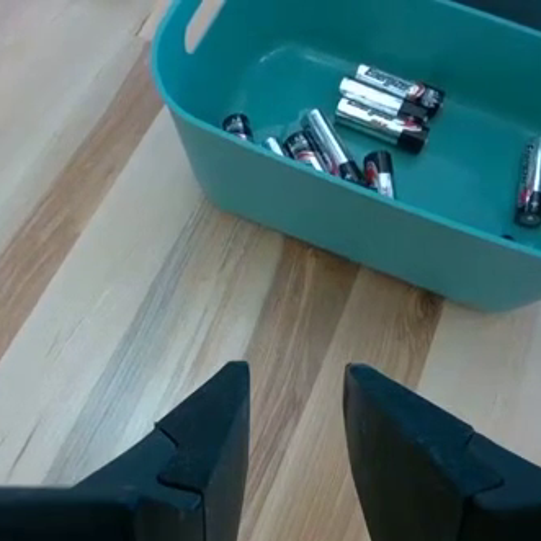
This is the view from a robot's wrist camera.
to reach the dark battery at pixel (380, 160) do the jaws go right? Reply YES or NO.
Answer: YES
Please report the left/right offset of the silvery battery at pixel (415, 92) from the gripper.
Answer: right 76 millimeters
find the forward offset of the silvery battery at pixel (415, 92) from the fingertips along the tool axis
Answer: 204 millimeters
Going by the picture from the wrist, should the gripper shift up or shift down to point at the silvery battery at pixel (415, 92)?
Answer: up
